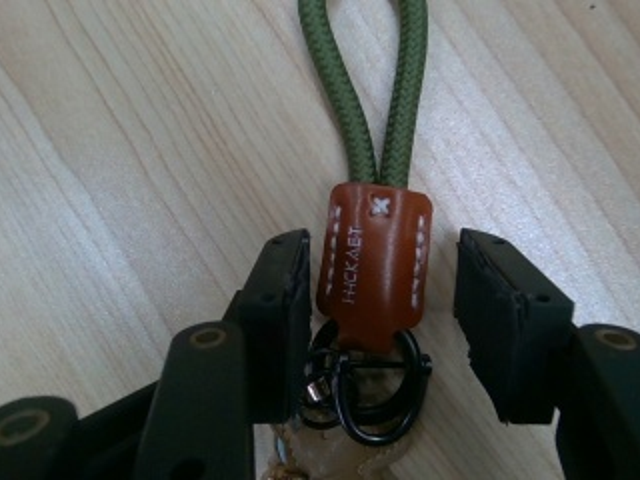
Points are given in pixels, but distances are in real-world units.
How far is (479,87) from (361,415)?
3.39 inches

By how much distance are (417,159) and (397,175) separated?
1.1cm

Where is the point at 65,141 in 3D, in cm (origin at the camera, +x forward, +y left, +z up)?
(12.2, 6.9, 2.7)

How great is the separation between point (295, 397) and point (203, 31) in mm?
96

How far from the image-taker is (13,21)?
4.88 inches

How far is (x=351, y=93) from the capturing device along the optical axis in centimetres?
10.6

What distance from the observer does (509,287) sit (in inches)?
2.75

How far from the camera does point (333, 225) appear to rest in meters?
0.10

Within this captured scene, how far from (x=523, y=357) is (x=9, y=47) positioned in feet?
0.49

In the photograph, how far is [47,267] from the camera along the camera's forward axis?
0.404 feet

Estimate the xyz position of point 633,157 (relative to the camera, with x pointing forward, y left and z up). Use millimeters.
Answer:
(103, -78, 21)

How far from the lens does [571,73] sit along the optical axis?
0.344ft

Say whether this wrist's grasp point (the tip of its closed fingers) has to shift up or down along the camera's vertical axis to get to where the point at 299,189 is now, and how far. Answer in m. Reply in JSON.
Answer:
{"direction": "up", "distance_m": 0.020}

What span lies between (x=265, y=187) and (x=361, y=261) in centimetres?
3.4

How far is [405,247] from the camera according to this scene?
0.328 ft

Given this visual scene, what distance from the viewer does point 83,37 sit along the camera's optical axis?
0.399ft

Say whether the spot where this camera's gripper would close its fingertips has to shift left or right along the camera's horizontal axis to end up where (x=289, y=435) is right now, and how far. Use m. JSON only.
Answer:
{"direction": "left", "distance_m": 0.024}

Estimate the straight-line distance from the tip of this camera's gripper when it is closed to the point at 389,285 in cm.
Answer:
1.3

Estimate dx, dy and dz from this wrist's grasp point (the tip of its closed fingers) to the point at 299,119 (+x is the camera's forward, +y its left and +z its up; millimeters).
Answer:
(2, 21, 38)

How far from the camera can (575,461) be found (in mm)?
63

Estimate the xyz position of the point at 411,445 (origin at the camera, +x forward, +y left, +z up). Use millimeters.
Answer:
(111, -24, -53)
